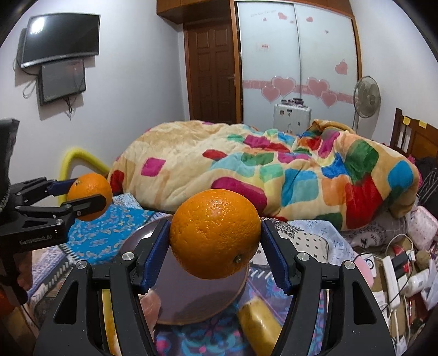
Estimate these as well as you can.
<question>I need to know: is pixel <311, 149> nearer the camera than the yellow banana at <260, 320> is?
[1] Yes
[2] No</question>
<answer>2</answer>
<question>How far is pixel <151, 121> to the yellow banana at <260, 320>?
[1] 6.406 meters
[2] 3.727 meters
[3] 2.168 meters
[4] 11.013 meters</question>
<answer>3</answer>
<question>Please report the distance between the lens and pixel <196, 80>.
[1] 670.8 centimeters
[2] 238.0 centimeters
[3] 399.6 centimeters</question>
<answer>2</answer>
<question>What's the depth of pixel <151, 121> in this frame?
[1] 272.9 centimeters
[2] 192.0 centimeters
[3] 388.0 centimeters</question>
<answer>2</answer>
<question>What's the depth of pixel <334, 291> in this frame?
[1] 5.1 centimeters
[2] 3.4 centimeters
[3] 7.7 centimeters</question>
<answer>1</answer>
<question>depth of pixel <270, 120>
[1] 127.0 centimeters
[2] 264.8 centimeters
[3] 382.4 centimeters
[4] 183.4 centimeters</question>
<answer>4</answer>
